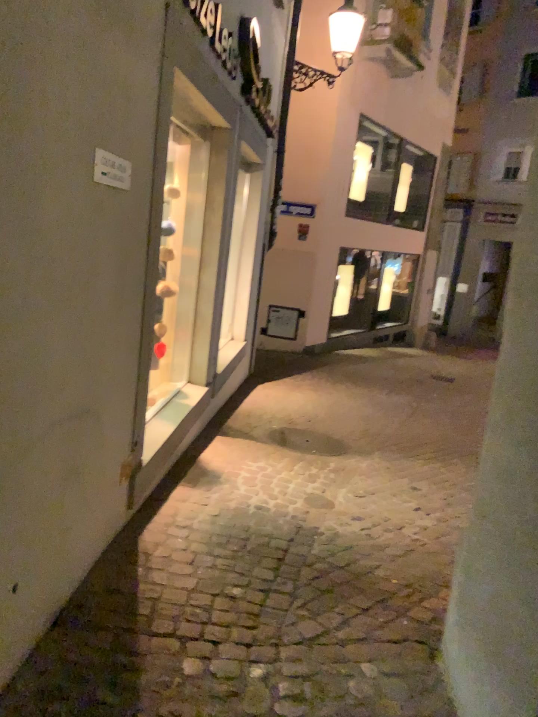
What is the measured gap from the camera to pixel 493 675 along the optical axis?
1.68 meters

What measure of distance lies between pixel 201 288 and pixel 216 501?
1770 mm

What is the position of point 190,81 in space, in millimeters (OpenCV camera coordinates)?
(-388, -1352, 2979)

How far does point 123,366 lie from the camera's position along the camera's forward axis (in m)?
2.49

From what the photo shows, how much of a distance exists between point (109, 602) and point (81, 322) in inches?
42.7

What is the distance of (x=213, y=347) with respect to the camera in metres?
4.63

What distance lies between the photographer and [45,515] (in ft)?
5.97

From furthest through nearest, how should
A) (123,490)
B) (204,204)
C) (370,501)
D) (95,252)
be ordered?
(204,204)
(370,501)
(123,490)
(95,252)

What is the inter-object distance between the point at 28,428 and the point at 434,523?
7.91ft

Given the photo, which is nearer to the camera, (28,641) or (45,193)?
(45,193)

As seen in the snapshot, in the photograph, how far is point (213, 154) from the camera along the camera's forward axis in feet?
14.0

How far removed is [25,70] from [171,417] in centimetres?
265

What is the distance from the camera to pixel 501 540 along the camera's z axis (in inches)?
67.8

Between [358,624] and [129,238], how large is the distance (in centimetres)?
175

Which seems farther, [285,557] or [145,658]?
[285,557]

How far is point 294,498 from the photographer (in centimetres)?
355

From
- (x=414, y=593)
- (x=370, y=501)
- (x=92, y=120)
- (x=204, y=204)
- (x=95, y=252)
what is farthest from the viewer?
(x=204, y=204)

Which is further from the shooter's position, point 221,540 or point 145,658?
point 221,540

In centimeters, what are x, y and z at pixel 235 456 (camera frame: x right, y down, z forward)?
(-23, 74, 414)

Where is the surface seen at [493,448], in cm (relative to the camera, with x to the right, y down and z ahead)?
(70, 30, 185)

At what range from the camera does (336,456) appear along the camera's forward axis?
448 centimetres

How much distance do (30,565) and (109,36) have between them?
1624 millimetres

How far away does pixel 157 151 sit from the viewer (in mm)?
2506
